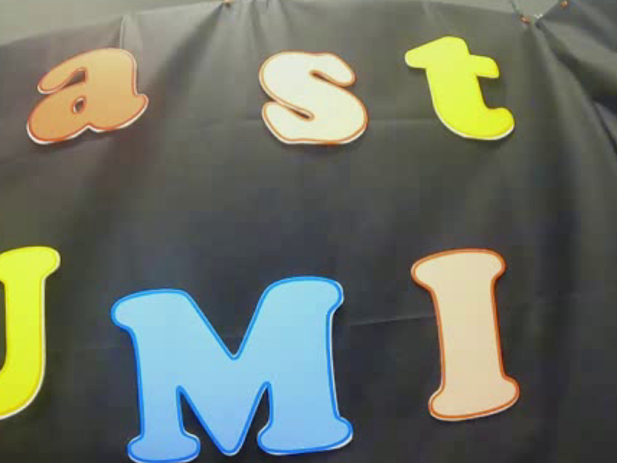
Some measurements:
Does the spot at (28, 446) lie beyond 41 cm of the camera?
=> yep
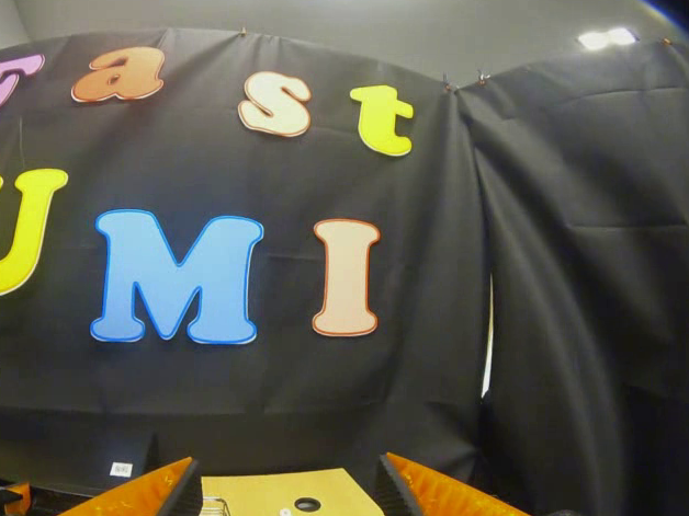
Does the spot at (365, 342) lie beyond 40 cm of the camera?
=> yep
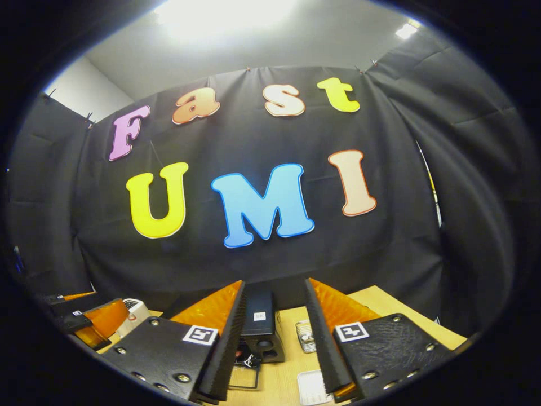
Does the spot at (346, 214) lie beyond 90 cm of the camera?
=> nope
